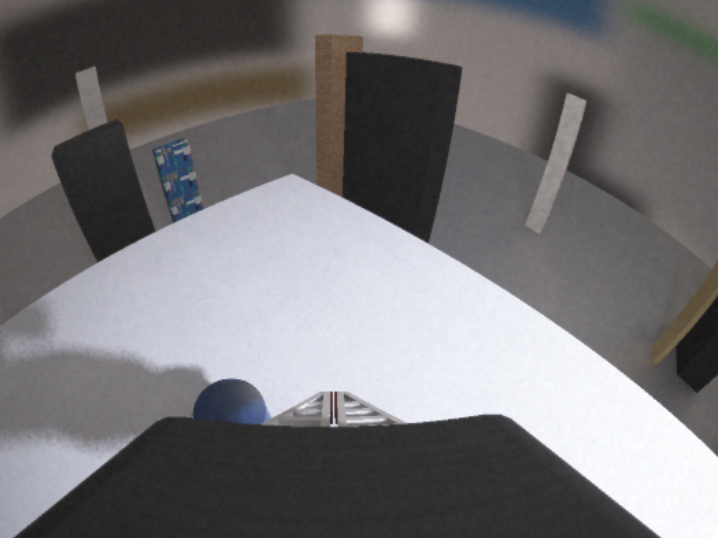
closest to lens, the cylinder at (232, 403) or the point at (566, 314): The cylinder at (232, 403)
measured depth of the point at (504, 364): 24.5cm
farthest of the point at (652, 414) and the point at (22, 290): The point at (22, 290)
